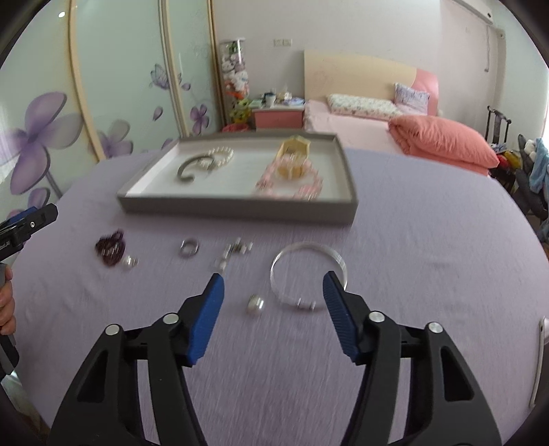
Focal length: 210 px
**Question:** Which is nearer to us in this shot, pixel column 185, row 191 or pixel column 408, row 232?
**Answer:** pixel column 408, row 232

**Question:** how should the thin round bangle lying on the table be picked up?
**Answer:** gently by the rim, without squeezing hard

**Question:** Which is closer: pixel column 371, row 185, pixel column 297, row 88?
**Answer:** pixel column 371, row 185

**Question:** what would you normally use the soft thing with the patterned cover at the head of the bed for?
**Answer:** resting your head on

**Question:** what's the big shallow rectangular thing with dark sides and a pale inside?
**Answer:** it's a tray with some jewellery in it.

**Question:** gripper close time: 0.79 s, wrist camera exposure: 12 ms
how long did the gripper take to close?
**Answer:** 0.79 s

